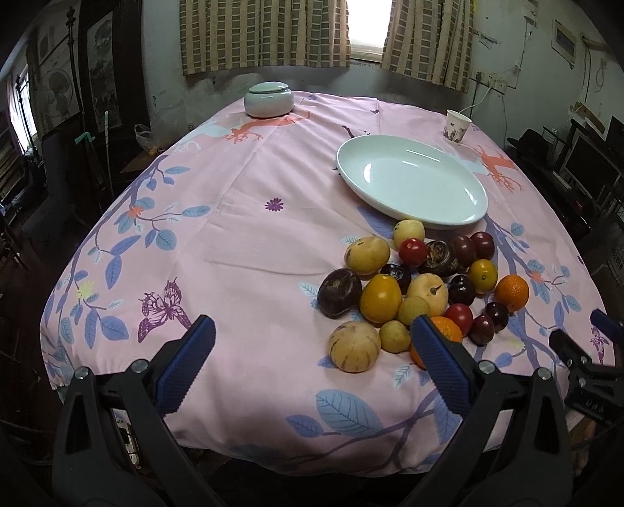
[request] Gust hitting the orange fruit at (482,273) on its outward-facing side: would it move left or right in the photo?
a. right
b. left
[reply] b
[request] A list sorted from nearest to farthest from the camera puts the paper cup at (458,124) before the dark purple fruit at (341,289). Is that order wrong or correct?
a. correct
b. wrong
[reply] b
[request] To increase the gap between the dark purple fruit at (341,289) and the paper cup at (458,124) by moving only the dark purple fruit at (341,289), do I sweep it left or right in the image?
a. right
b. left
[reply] b
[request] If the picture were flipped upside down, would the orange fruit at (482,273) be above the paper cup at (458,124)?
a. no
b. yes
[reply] b
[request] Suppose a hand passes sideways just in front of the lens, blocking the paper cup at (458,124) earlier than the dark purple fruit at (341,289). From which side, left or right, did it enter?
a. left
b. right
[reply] b
